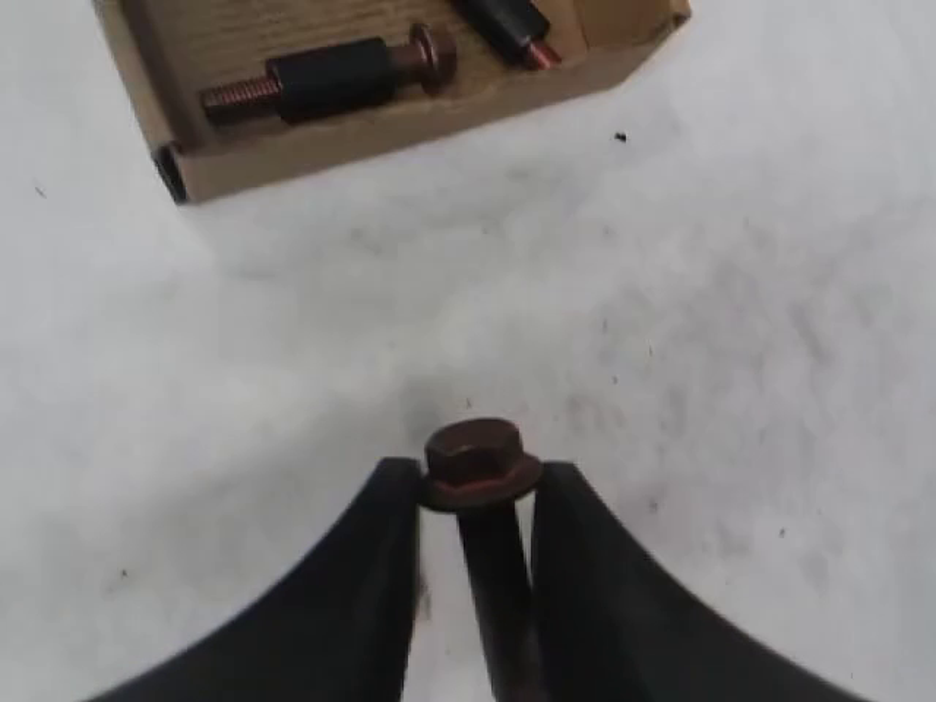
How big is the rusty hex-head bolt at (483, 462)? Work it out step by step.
Actual size ≈ 1.5 cm
Edges: (429, 473), (527, 454)
Size in the image = sqrt((527 - 429)^2 + (473 - 454)^2) = 100 px
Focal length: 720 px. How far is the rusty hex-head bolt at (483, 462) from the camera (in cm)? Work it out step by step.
Distance from the camera = focal length * actual size / size in the image = 720 * 1.5 / 100 = 10.8 cm
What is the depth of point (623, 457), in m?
0.220
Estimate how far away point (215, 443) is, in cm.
19.1
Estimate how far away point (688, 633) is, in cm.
7.0
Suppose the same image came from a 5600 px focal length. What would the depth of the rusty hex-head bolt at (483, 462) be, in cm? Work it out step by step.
Distance from the camera = focal length * actual size / size in the image = 5600 * 1.5 / 100 = 84.0 cm
